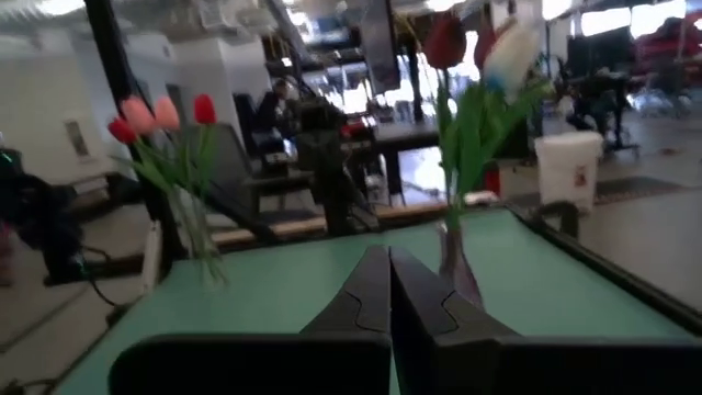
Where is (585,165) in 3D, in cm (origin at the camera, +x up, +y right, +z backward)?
(25.2, 172.2, -263.2)

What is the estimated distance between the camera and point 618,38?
3.74 m

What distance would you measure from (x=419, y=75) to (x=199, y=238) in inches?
50.81

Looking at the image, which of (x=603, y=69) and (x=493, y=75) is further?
(x=603, y=69)

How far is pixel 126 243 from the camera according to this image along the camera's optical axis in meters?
0.81

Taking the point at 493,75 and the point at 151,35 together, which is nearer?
the point at 493,75

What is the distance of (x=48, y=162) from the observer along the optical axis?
14.258 ft

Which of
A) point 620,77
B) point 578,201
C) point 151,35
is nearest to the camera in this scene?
point 578,201

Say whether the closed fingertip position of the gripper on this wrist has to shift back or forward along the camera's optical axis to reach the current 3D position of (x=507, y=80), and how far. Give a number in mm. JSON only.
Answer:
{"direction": "forward", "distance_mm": 150}

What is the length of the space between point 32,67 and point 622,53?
6725 mm

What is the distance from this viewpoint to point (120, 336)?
0.52 metres

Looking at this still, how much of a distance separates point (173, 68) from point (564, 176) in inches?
196.65

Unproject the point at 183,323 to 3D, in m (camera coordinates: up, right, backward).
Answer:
(-0.186, -0.255, -0.530)

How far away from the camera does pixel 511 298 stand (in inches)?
18.45

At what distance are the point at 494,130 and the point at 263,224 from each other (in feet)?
1.88

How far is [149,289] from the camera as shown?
0.66 meters

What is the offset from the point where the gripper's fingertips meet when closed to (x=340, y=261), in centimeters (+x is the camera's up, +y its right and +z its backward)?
(-9.6, -3.5, -54.0)

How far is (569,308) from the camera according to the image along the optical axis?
0.43m

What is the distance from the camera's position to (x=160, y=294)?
2.063 feet

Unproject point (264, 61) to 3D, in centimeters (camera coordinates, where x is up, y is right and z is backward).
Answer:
(198.0, -128.9, -513.4)

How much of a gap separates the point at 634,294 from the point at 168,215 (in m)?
0.79

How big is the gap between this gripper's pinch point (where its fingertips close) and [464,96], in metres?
0.22

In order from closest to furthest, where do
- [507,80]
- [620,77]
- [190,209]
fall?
[507,80] < [190,209] < [620,77]

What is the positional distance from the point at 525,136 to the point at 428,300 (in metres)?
5.14

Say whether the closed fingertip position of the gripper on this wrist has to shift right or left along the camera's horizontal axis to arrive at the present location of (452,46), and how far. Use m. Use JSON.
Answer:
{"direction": "right", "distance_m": 0.066}

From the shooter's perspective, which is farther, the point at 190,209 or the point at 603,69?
the point at 603,69

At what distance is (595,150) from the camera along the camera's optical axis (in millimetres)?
2606
